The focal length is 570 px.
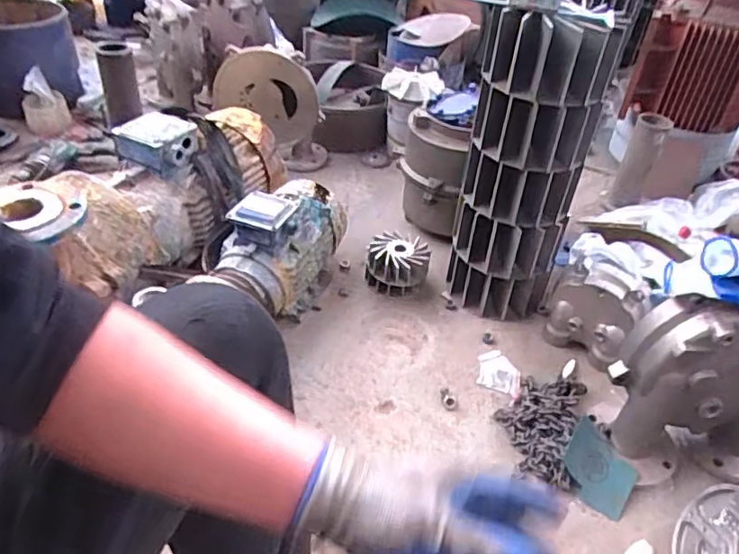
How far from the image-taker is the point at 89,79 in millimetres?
1884

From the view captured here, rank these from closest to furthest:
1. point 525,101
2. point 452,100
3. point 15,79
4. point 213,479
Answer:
point 213,479
point 525,101
point 452,100
point 15,79

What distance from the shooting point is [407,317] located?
124.2 cm

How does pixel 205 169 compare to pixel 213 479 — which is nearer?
pixel 213 479

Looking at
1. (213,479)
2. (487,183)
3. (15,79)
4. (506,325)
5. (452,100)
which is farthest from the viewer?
(15,79)

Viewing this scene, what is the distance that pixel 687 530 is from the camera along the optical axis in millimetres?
899

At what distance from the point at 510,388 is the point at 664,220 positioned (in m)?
0.715

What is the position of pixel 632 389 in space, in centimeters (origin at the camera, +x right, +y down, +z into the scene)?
(44.4, 19.0, 95.2)

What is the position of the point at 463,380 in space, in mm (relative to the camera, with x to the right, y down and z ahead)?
(185, 204, 1125)

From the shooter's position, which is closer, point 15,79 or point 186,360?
point 186,360

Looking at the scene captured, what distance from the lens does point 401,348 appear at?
3.873 ft

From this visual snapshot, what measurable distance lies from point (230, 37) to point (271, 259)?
931mm

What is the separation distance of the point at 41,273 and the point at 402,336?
895 millimetres

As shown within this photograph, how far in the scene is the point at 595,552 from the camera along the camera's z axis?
0.899 metres

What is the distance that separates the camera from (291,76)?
58.13 inches

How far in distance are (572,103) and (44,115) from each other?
1.499 meters

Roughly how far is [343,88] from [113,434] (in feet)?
5.477

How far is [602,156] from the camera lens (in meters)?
1.911

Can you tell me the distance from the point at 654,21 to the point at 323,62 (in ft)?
3.415

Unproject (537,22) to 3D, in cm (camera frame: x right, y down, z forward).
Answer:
(26.7, -40.4, 88.5)

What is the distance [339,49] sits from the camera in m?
1.952

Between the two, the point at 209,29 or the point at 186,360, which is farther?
the point at 209,29

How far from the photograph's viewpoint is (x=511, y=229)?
1118mm
